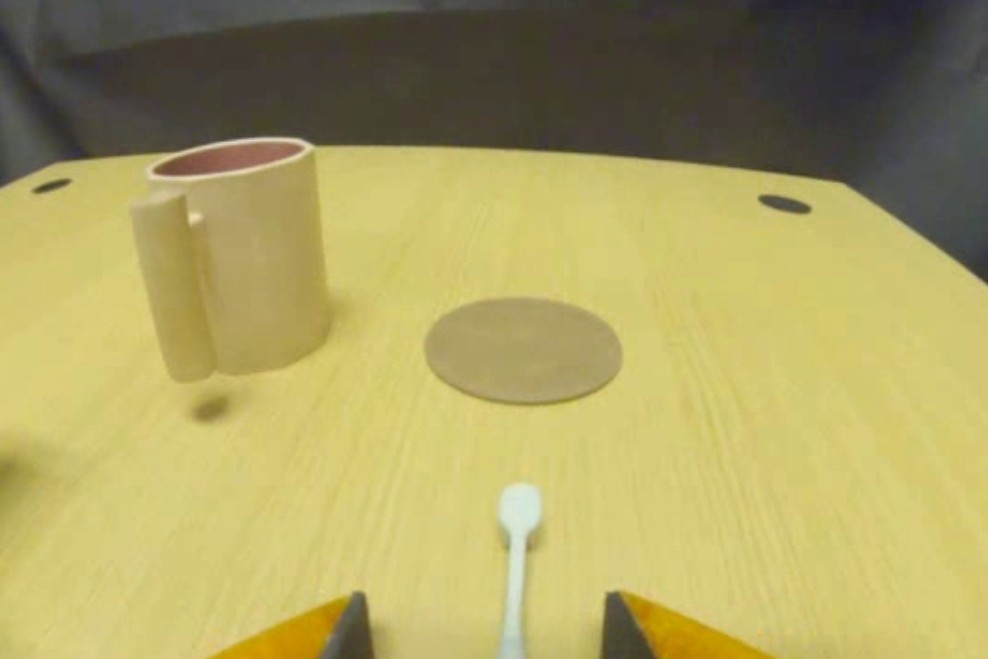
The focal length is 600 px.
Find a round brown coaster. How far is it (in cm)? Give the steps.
Position in the image: (527, 352)
Edges: (425, 350), (620, 350)
Apparent size = 620 - 425 = 195 px
True size ≈ 9.0 cm
Distance from the camera = focal length · true size / apparent size = 600 · 9.0 / 195 = 27.7 cm
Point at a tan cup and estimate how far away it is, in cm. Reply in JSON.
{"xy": [229, 213], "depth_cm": 20.9}
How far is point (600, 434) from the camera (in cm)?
22.0
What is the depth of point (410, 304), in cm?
31.4
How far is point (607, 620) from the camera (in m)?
0.139
